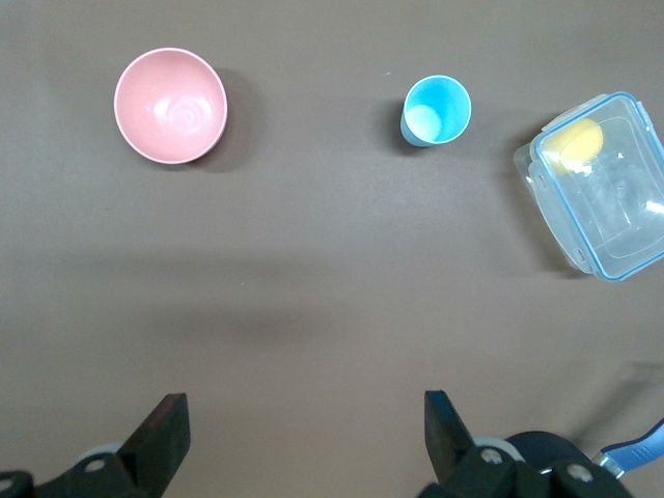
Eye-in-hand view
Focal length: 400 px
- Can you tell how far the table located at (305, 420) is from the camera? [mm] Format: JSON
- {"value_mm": 565}
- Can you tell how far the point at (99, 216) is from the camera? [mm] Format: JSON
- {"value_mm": 537}
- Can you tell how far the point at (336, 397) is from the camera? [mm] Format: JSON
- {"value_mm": 562}
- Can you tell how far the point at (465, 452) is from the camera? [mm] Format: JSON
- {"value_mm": 111}
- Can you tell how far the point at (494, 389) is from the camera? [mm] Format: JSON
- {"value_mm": 564}
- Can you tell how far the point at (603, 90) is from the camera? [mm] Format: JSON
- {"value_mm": 530}
